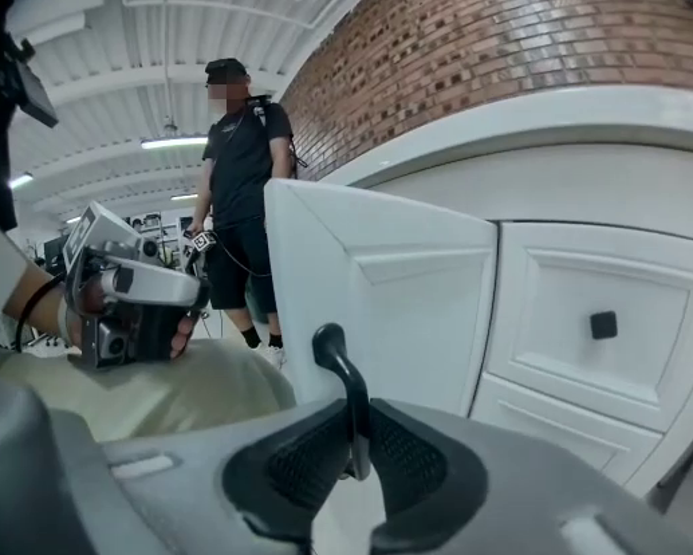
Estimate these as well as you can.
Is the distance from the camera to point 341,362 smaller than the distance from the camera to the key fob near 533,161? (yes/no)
Key fob not found.
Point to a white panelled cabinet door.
385,304
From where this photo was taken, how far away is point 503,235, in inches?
8.6
